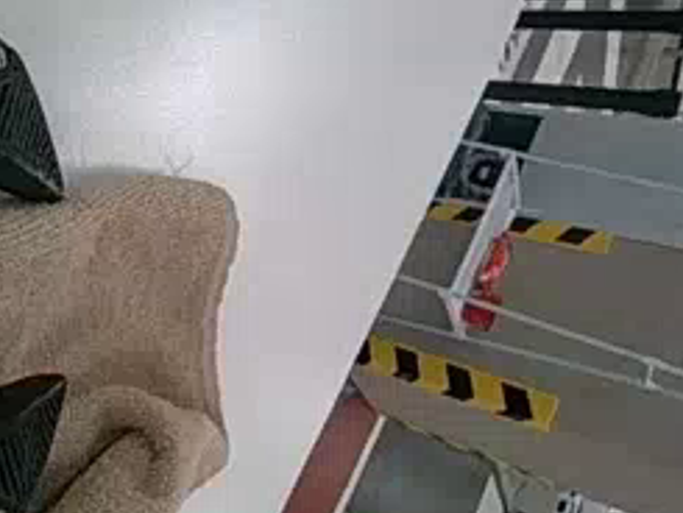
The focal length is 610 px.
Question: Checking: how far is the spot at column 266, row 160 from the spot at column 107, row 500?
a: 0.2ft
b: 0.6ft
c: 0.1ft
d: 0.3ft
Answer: b

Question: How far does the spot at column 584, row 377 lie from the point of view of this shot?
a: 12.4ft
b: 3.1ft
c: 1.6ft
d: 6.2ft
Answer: d

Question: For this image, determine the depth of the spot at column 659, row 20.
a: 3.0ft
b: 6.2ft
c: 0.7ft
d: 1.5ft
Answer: b

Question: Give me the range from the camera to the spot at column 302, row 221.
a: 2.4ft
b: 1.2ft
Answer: b

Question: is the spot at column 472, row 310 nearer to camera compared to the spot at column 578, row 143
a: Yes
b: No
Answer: a

